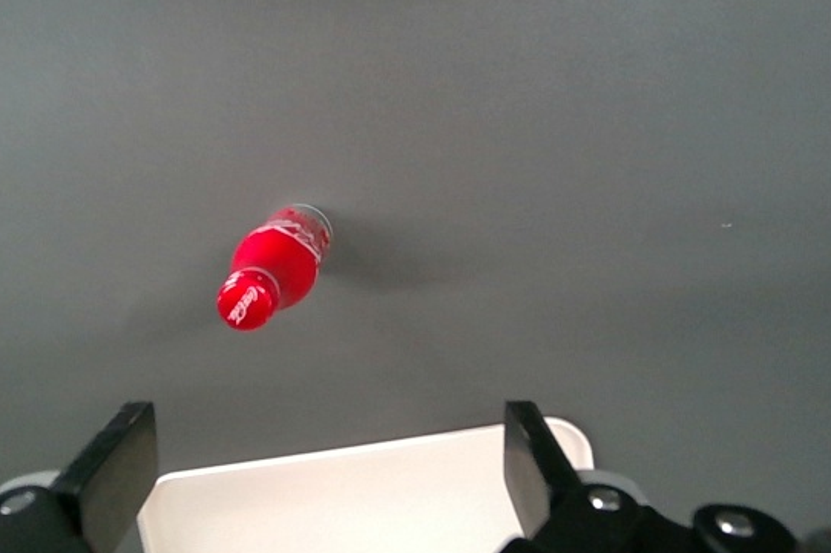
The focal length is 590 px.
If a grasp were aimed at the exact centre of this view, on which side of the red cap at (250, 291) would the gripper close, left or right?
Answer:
Right.
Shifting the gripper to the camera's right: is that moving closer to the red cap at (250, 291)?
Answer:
No.
